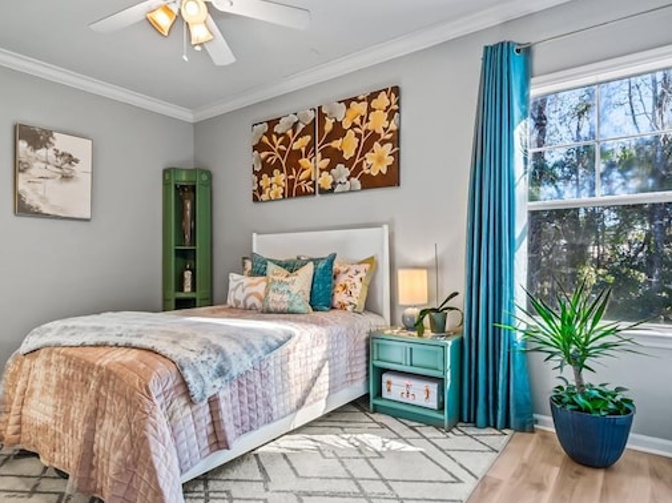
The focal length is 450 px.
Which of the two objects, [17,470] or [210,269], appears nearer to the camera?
[17,470]

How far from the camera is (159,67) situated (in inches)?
148

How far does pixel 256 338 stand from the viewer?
2.20m

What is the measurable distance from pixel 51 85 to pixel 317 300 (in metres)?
2.89

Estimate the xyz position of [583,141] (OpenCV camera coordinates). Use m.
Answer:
(1.53, -0.68, 2.72)

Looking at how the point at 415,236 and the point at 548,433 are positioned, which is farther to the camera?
the point at 415,236

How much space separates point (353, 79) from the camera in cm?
368

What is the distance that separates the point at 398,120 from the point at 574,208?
140cm

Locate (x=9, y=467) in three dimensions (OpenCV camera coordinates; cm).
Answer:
(-161, 107, 226)

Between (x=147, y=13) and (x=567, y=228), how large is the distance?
8.87ft

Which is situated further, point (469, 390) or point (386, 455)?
point (469, 390)

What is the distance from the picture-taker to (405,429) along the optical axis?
2.72 m

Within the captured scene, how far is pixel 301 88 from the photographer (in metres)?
4.01

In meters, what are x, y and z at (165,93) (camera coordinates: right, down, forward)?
(-1.63, -1.51, 4.35)

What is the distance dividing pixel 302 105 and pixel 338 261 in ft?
4.86

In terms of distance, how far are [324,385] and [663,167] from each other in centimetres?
230

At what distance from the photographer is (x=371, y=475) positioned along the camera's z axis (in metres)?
2.15

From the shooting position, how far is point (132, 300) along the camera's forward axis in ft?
14.3

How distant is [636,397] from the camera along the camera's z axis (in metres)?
2.41

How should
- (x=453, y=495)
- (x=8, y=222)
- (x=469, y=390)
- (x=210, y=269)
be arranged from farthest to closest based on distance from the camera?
(x=210, y=269), (x=8, y=222), (x=469, y=390), (x=453, y=495)

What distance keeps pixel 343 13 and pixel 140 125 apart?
8.15ft

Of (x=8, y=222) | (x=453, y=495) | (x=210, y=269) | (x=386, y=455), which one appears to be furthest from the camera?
(x=210, y=269)

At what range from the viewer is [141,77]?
397 cm
